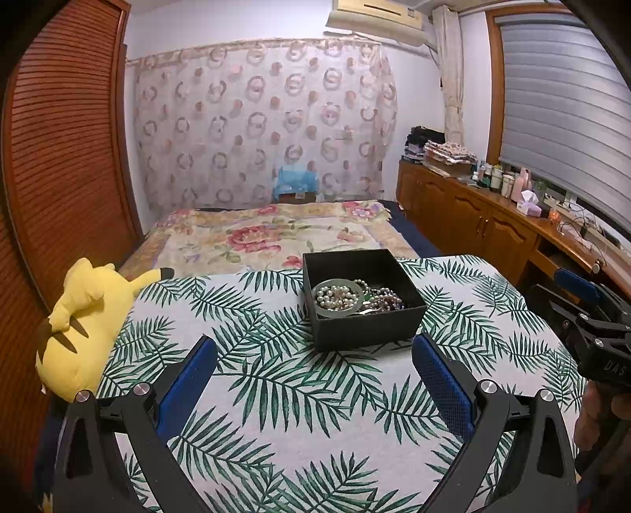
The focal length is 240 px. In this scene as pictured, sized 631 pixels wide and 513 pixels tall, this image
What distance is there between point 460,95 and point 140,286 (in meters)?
2.48

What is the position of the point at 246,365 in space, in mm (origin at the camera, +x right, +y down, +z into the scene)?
(-77, 108, 248)

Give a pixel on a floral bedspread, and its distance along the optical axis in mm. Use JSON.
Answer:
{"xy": [272, 236], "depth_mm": 1140}

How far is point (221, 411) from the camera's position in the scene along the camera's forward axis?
198 millimetres

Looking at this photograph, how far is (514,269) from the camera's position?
1.00 m

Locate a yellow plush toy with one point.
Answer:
[85,315]

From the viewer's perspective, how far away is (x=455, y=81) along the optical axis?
1.35m

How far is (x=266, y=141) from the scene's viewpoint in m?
1.80

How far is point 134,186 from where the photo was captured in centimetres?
169.8

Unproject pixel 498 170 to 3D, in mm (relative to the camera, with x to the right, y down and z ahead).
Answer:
(1342, -718, 1290)

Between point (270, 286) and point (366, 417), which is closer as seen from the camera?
point (366, 417)

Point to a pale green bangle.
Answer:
(338, 313)

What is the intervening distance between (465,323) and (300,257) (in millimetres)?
750

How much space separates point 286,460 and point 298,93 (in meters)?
2.17

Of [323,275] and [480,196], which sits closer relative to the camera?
[323,275]

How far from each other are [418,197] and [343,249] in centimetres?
124.8

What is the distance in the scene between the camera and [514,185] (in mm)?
1117

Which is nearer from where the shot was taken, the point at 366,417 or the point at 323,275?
the point at 366,417

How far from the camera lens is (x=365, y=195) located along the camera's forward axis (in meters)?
2.16

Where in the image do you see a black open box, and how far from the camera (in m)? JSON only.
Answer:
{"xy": [368, 332], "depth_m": 0.257}

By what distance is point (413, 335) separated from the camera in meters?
0.28

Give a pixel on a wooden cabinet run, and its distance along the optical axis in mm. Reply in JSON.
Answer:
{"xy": [493, 233], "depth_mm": 1140}
